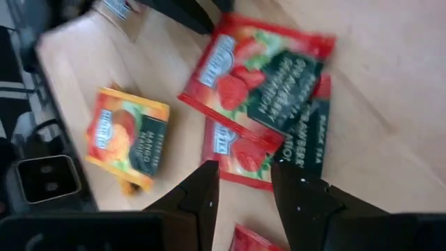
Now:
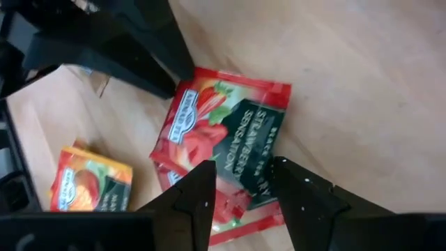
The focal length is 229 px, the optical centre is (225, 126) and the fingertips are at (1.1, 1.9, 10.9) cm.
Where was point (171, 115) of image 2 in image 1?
[206, 58]
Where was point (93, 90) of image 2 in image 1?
[127, 37]
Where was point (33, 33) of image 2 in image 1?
out of view
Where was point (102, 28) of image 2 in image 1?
out of view
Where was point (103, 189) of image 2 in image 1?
[140, 127]
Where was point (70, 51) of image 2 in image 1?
out of view
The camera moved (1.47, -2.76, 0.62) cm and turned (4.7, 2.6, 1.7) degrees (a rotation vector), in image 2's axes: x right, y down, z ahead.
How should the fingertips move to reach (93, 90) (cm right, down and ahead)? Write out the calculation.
In image 1: (127, 37)
Lens distortion: small
Without the rotation = (127, 37) rotated by (-4.7, -2.6, -1.7) degrees = (115, 59)
Disparity in y = 59 - 90 = -31 px
Pixels from centre = 59 - 126 = -67 px
Depth = (focal length * move down - pixels from centre * move ahead) / disparity = (229 * (-2.76) - (-67) * 0.62) / (-31) = (-632.04 - (-41.54)) / (-31) = -590.5 / (-31) = 19.0 cm
Right of the camera = (x - centre x) * depth / focal length = (93 - 225) * 19.0 / 229 = -11.0 cm
Down from the camera = (y - centre y) * depth / focal length = (90 - 126) * 19.0 / 229 = -3.0 cm
Offset = (right, down, depth) - fingertips = (-11.0, -3.0, 19.0) - (1.1, 1.9, 10.9) = (-12.1, -4.9, 8.1) cm
Between the fingers? no
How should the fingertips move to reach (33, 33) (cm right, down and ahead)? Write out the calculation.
In image 1: out of view, so can't triangulate
Estimated depth ≈ 11.0 cm
Right of the camera ≈ -9.4 cm
Down from the camera ≈ -4.5 cm
Offset = (right, down, depth) - fingertips = (-9.4, -4.5, 11.0) - (1.1, 1.9, 10.9) = (-10.5, -6.4, 0.1) cm
Between the fingers? no
